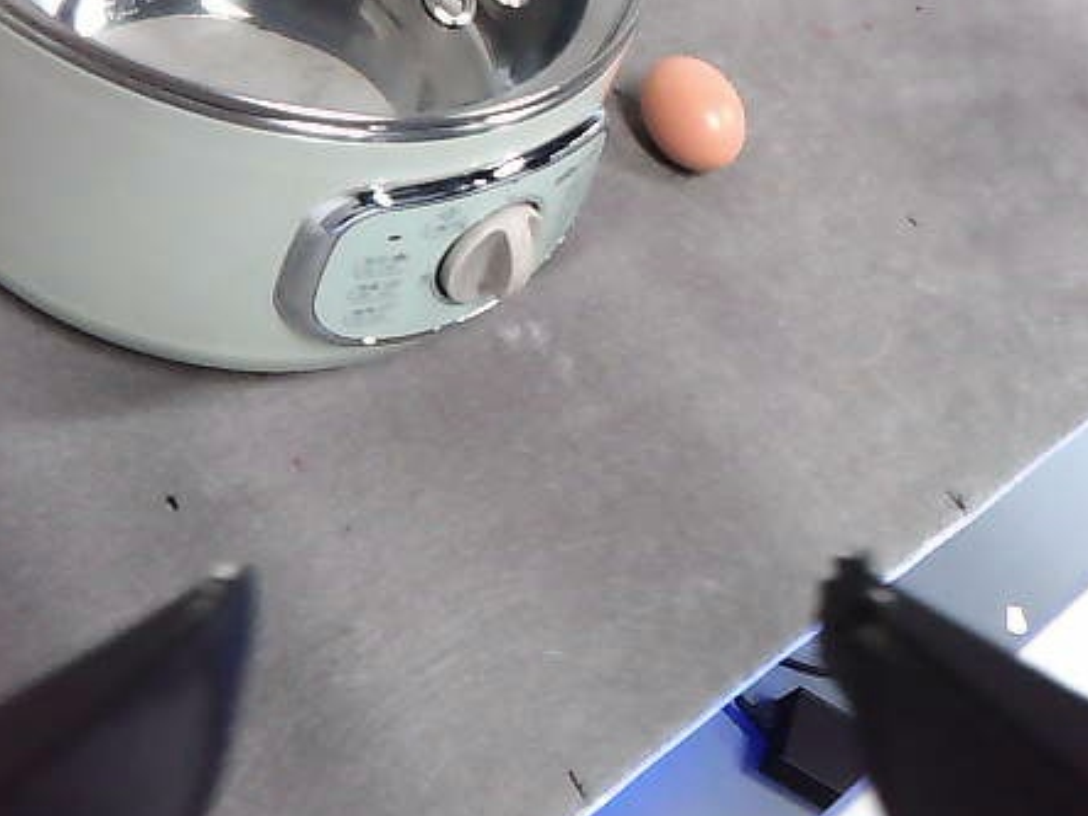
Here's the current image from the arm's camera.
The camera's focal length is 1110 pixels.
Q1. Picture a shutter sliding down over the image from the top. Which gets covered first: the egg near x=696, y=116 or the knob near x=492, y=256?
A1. the egg

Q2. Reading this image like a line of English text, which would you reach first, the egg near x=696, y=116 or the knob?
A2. the knob

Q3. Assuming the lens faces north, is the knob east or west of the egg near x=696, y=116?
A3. west

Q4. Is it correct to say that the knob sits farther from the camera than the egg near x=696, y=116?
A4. no

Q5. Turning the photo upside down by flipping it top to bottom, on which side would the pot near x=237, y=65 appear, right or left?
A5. left

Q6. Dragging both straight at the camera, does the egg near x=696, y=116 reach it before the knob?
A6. no

